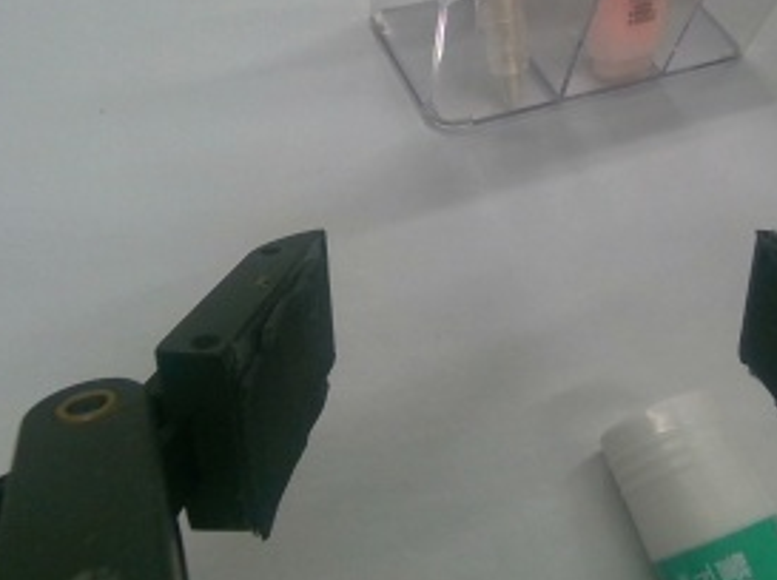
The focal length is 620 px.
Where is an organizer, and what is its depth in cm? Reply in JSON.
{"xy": [536, 12], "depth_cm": 16.0}
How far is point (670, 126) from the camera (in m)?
0.203
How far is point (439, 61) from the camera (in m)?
0.166
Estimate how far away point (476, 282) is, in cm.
16.0
